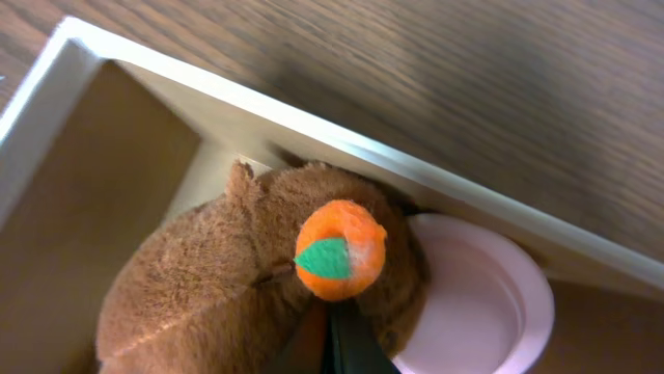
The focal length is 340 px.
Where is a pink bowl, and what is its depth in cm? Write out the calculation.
Location: (488, 315)
Endpoints: (428, 295), (553, 309)
Apparent span = sqrt((553 - 428)^2 + (309 - 295)^2) = 126 px
Actual span: about 3.7 cm
Depth = focal length * actual span / apparent span = 340 * 3.7 / 126 = 10.0 cm
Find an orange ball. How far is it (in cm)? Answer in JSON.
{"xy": [342, 219], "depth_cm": 8.5}
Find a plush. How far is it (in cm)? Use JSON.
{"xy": [205, 301], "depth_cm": 8.5}
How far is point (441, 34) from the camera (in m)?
0.199
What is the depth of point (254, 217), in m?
0.095
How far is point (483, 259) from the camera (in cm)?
10.4
